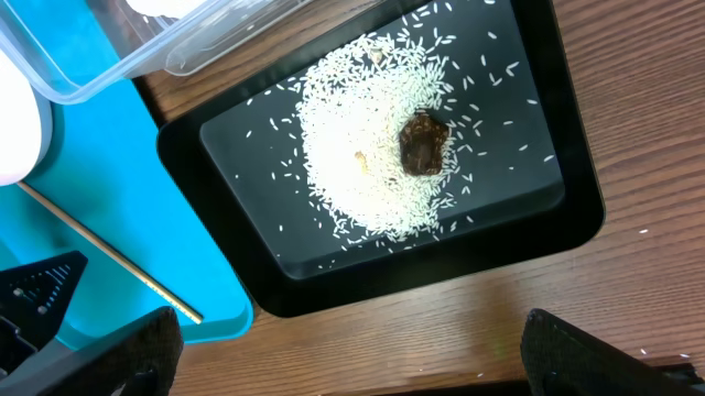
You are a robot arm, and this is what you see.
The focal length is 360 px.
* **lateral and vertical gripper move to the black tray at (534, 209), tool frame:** 13.7 cm right, 4.8 cm down
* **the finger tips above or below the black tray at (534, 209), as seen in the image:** below
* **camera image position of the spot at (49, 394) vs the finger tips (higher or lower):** lower
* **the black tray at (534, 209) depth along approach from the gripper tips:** 16.7 cm
